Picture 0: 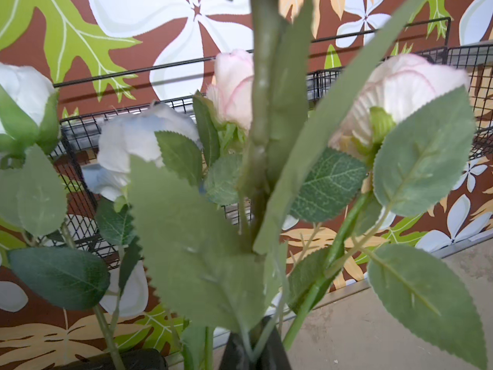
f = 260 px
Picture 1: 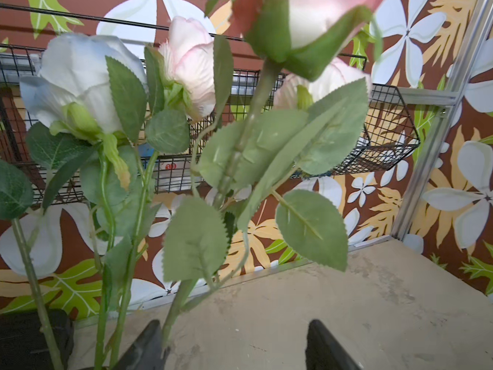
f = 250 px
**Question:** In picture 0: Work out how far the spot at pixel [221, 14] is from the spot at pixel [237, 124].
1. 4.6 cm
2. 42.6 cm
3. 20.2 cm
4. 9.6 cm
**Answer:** 3

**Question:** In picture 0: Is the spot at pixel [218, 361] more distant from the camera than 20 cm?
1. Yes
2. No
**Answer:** 1

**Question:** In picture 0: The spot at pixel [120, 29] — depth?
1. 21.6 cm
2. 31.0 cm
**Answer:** 2

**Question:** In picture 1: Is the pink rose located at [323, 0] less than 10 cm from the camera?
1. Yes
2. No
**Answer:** 1

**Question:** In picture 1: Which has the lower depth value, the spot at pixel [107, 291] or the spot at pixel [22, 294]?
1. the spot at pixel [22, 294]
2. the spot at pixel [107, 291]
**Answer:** 2

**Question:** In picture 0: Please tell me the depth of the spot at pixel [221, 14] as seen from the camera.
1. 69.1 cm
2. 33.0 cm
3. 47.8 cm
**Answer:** 2

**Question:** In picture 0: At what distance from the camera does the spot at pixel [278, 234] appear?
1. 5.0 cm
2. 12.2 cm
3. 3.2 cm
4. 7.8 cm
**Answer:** 4

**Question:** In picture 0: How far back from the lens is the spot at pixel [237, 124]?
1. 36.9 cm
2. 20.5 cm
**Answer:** 2

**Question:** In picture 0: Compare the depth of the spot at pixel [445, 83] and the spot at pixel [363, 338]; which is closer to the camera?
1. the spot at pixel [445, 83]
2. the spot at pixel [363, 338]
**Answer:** 1

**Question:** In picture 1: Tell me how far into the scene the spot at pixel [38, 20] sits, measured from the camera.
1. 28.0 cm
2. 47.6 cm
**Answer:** 1

